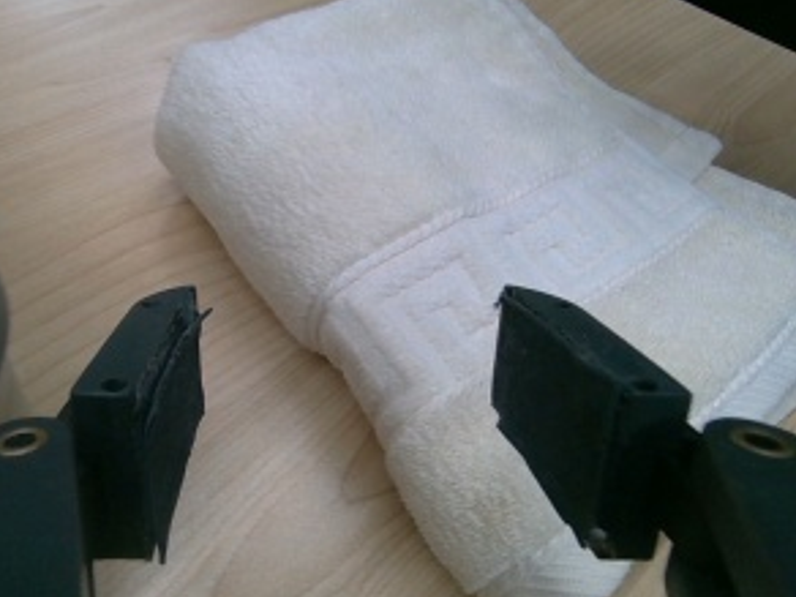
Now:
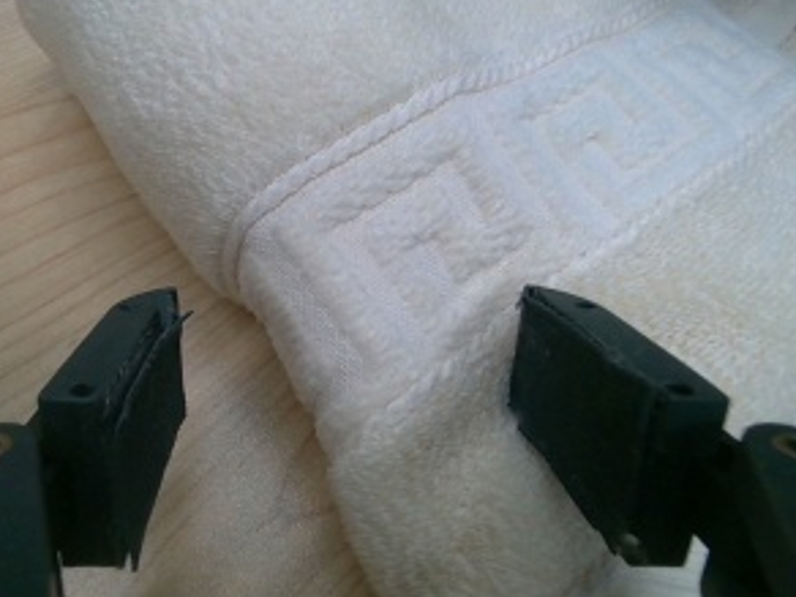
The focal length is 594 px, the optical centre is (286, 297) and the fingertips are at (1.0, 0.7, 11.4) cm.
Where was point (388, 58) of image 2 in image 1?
[417, 194]
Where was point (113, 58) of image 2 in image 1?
[234, 188]
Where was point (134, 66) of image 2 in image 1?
[250, 194]
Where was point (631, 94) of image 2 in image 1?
[580, 216]
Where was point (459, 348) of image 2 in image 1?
[468, 374]
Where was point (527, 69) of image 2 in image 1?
[509, 200]
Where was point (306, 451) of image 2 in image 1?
[361, 455]
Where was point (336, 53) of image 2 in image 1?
[384, 190]
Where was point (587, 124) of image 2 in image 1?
[549, 237]
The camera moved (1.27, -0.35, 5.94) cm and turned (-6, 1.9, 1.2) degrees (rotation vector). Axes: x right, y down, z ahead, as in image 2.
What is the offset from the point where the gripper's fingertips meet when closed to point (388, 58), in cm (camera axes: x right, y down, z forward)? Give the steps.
Match in image 1: (417, 194)
Lens distortion: small
With the camera's turn undone = (417, 194) rotated by (6, -1.9, -1.2) degrees = (397, 127)
Shift in y = 127 − 58 = 69 px
Pixels from centre = 127 − 297 = -170 px
Depth = (focal length × move down − pixels from centre × move ahead) / shift = (594 × (-0.35) − (-170) × 5.94) / 69 = (-207.9 − (-1009.8)) / 69 = 801.9 / 69 = 11.6 cm
Right of the camera = (x − centre x) × depth / focal length = (388 − 286) × 11.6 / 594 = 2.0 cm
Down from the camera = (y − centre y) × depth / focal length = (58 − 297) × 11.6 / 594 = -4.7 cm
From the fingertips = (right, down, depth) − fingertips = (2.0, -4.7, 11.6) − (1.0, 0.7, 11.4) = (1.0, -5.4, 0.2) cm
Between the fingers? no
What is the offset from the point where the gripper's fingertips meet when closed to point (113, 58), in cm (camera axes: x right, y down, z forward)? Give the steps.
Match in image 1: (234, 188)
Lens distortion: small
With the camera's turn undone = (234, 188) rotated by (6, -1.9, -1.2) degrees = (209, 123)
Shift in x = 209 − 113 = 96 px
Pixels from centre = 209 − 286 = -77 px
Depth = (focal length × move right − pixels from centre × move ahead) / shift = (594 × 1.27 − (-77) × 5.94) / 96 = (754.38 − (-457.38)) / 96 = 1211.76 / 96 = 12.6 cm
Right of the camera = (x − centre x) × depth / focal length = (113 − 286) × 12.6 / 594 = -3.7 cm
Down from the camera = (y − centre y) × depth / focal length = (58 − 297) × 12.6 / 594 = -5.1 cm
From the fingertips = (right, down, depth) − fingertips = (-3.7, -5.1, 12.6) − (1.0, 0.7, 11.4) = (-4.7, -5.8, 1.2) cm
Between the fingers? no
